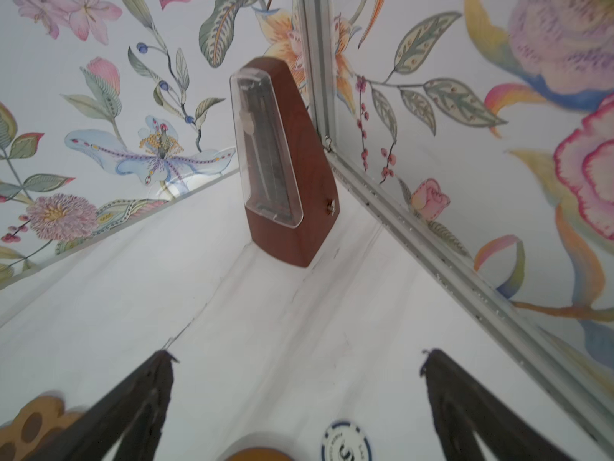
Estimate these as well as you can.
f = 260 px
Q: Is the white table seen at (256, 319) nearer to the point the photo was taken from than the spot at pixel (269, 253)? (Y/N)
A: Y
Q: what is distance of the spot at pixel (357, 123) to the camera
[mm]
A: 423 millimetres
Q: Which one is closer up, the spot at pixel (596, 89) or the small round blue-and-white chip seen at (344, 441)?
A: the spot at pixel (596, 89)
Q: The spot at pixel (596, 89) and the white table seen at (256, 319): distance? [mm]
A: 325 millimetres
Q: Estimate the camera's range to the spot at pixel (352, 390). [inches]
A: 9.5 inches
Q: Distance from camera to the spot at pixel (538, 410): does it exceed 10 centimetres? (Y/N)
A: Y
